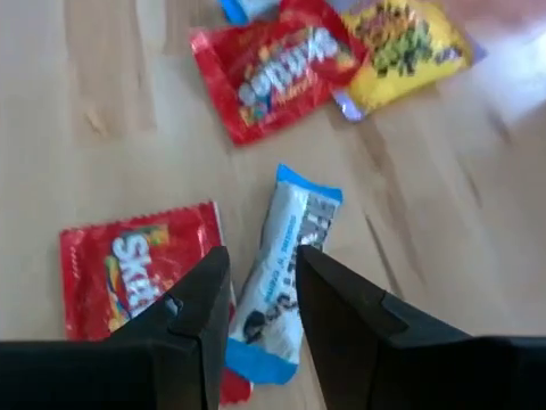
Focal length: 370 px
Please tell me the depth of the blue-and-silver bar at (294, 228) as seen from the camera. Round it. about 15 cm
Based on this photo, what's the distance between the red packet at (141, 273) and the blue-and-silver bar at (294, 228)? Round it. about 7 cm
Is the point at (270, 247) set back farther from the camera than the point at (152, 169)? no
